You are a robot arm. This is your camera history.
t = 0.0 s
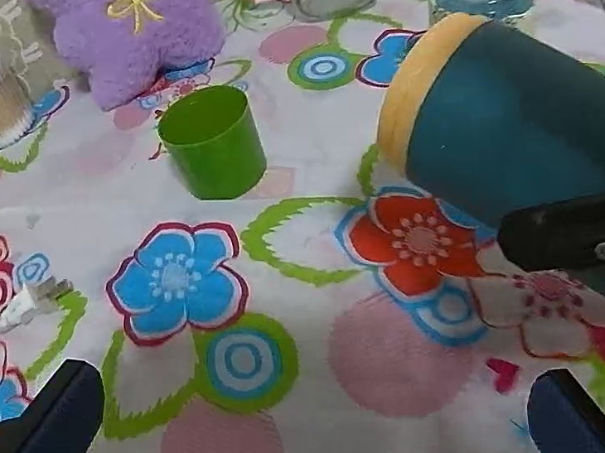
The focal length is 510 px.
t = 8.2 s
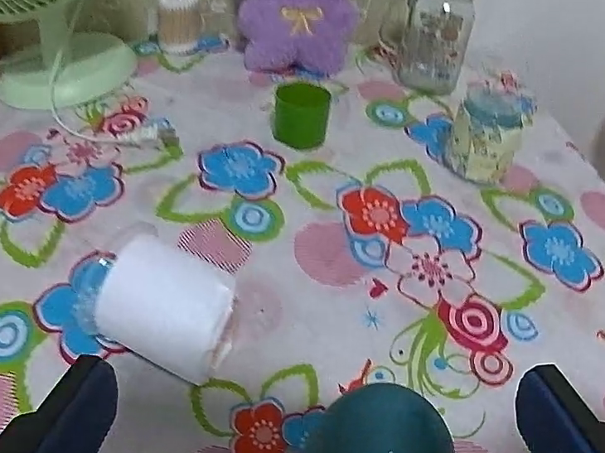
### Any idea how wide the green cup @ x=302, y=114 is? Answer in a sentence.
I'd say 5.2 cm.

